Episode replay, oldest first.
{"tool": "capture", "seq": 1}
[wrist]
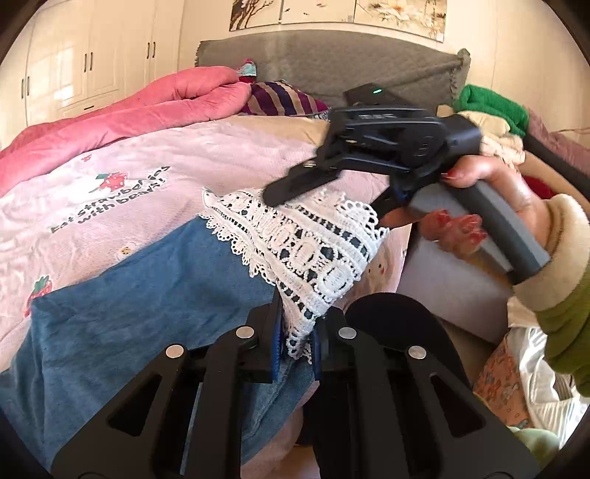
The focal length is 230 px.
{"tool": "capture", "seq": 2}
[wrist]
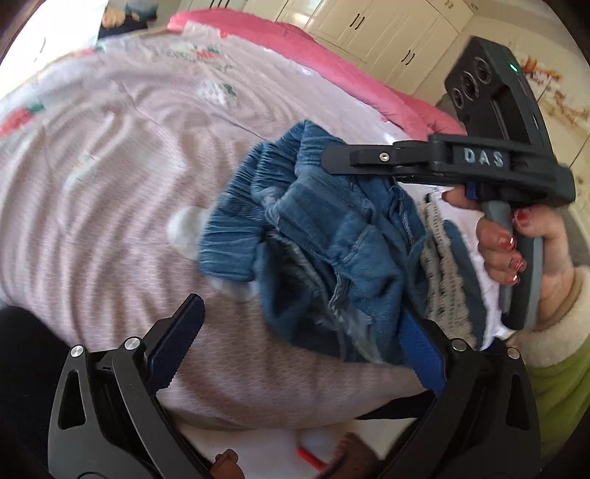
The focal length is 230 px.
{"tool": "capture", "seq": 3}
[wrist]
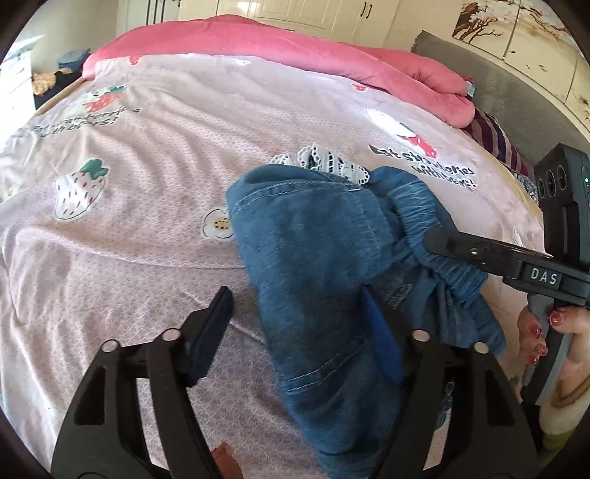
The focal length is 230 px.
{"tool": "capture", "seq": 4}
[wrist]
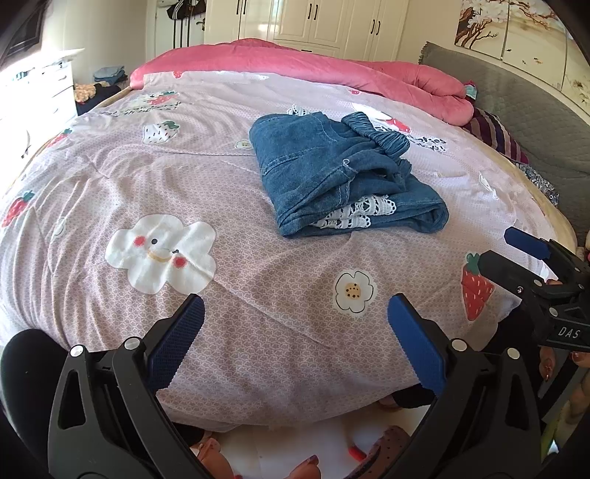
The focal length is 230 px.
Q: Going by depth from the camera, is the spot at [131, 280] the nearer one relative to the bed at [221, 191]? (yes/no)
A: Yes.
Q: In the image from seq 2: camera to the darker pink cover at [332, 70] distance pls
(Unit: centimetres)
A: Approx. 61 cm.
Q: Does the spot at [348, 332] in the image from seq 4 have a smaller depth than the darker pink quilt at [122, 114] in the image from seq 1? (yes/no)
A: Yes.
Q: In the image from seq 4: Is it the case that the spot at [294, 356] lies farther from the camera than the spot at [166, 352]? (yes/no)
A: Yes.
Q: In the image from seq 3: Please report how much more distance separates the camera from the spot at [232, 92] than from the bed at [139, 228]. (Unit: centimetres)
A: Approx. 16 cm.
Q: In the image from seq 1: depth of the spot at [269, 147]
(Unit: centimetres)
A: Approx. 46 cm.
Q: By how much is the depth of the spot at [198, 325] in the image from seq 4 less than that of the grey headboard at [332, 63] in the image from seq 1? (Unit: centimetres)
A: 95 cm.
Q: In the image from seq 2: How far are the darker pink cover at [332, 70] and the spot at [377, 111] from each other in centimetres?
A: Approx. 21 cm.
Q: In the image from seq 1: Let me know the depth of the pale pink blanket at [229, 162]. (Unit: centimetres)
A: Approx. 40 cm.
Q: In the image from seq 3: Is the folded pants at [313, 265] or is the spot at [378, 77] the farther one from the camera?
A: The spot at [378, 77].
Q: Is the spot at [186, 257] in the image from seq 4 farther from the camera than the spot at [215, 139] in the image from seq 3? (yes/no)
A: No.
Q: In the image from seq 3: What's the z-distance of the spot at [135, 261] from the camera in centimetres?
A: Approx. 12 cm.
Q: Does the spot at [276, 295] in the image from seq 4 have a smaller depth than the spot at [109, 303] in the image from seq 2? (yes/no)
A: No.
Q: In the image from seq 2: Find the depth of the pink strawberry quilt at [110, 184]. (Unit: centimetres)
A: Approx. 11 cm.
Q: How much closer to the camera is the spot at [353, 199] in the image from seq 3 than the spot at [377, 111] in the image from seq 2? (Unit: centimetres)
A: 55 cm.
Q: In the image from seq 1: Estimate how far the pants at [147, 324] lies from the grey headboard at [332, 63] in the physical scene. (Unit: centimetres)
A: Approx. 146 cm.
